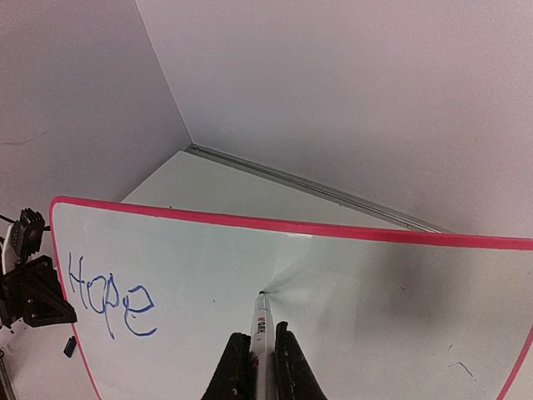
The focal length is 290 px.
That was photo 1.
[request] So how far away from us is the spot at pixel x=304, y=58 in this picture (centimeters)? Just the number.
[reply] 39.5
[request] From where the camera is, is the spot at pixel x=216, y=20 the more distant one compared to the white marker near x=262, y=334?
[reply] yes
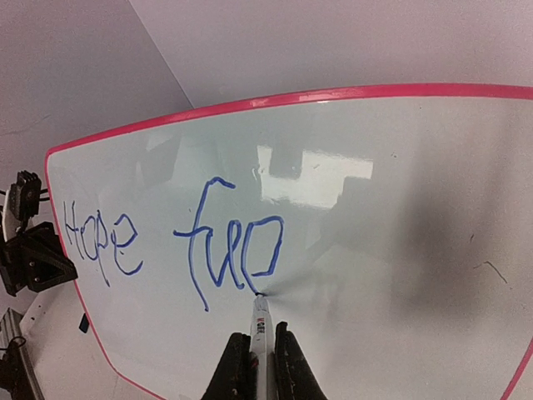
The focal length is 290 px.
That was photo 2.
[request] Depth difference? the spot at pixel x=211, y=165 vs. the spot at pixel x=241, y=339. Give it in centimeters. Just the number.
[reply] 7.4
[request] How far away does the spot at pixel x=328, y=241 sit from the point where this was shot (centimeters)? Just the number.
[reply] 13.7
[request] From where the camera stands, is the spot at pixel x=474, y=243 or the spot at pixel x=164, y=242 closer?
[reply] spot at pixel x=474, y=243
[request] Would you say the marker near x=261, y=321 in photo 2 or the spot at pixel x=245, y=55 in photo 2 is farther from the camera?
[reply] spot at pixel x=245, y=55 in photo 2
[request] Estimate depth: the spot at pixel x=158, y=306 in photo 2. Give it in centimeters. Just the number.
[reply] 21.3
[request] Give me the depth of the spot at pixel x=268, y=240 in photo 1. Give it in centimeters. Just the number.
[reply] 15.8
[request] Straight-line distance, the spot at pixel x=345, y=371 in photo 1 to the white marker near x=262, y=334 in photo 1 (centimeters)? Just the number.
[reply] 10.3
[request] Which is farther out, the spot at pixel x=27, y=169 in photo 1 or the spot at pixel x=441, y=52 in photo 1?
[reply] spot at pixel x=27, y=169 in photo 1
